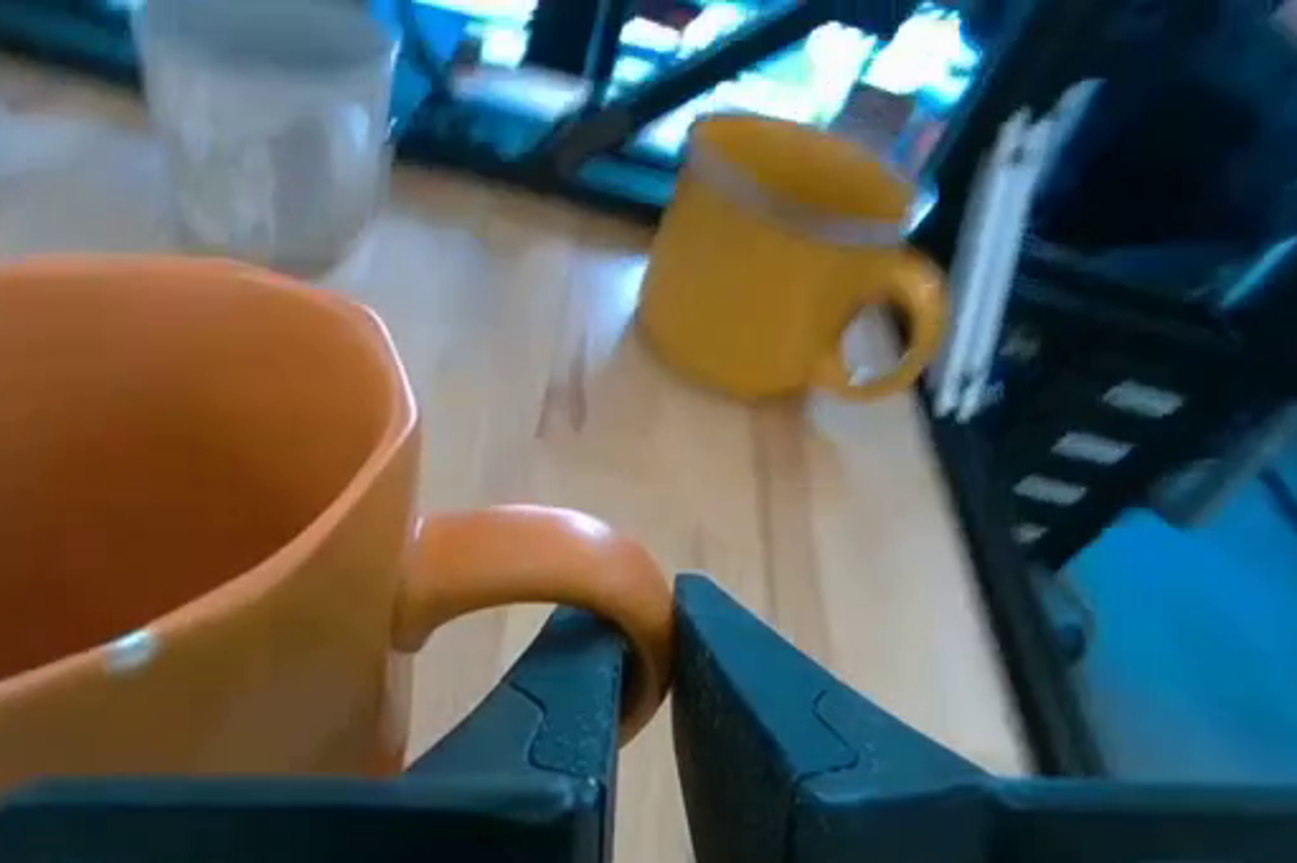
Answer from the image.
To get to the amber-yellow mug at (783, 255), must the orange mug at (100, 572) move right or left in the picture? -> Right.
Would getting the orange mug at (100, 572) to the amber-yellow mug at (783, 255) involve moving it closer to the camera or farther from the camera? -> Farther.
Is the amber-yellow mug at (783, 255) less broad than 78mm? -> No.
To be placed on the amber-yellow mug at (783, 255), does the orange mug at (100, 572) have to go down or up in the frame? -> Up.
